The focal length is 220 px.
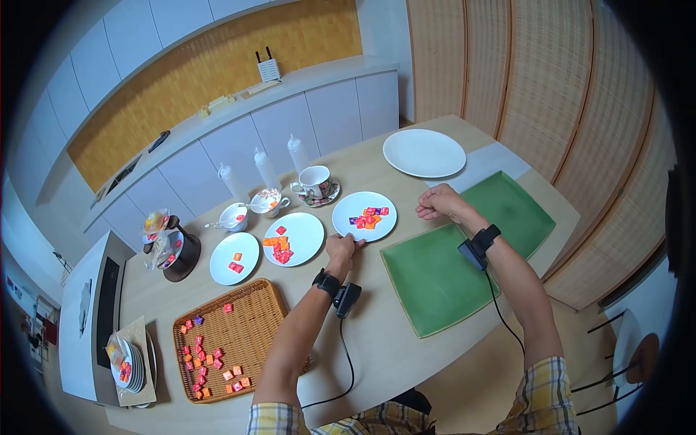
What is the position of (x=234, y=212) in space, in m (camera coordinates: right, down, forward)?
(-0.358, -0.030, 0.679)

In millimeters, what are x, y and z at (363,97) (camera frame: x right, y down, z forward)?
(181, -1089, 1743)

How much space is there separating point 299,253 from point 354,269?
0.151 m

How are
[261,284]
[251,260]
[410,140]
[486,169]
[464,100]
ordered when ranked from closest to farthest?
[261,284]
[251,260]
[486,169]
[410,140]
[464,100]

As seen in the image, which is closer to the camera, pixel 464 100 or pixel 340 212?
pixel 340 212

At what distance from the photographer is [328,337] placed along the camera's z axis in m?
0.438

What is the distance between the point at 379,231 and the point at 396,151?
0.350 m

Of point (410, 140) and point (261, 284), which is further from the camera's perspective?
point (410, 140)

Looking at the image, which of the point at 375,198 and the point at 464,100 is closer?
the point at 375,198

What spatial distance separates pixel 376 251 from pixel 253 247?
342mm

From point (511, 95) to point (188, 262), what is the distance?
1.765m

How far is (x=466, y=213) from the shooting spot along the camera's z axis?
36.5 cm

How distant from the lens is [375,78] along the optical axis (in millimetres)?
1679

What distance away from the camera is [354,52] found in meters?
1.956

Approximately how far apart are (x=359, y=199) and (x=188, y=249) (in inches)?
23.81

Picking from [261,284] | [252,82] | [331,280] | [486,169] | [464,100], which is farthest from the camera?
[252,82]

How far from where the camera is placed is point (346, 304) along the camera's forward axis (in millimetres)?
403

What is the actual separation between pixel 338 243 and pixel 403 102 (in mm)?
2021

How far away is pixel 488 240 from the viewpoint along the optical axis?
332mm

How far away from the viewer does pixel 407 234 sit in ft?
1.837

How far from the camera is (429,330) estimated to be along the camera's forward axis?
1.283 feet

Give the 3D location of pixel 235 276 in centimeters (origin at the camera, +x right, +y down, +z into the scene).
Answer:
(-29.9, 15.3, 55.5)

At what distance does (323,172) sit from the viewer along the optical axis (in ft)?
2.158
